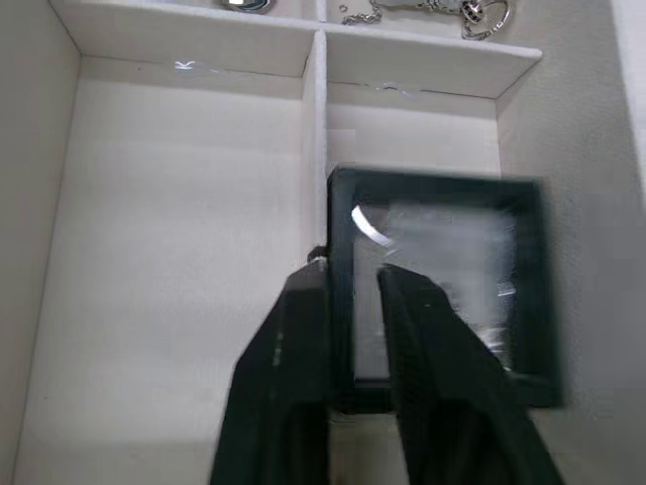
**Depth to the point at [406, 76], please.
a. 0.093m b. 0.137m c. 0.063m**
b

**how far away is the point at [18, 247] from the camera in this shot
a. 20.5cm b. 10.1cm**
b

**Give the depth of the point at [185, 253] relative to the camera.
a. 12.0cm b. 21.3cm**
a

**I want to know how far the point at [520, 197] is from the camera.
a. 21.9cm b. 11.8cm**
b

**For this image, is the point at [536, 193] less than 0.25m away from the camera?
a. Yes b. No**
a

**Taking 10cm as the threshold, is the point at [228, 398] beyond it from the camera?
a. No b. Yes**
a

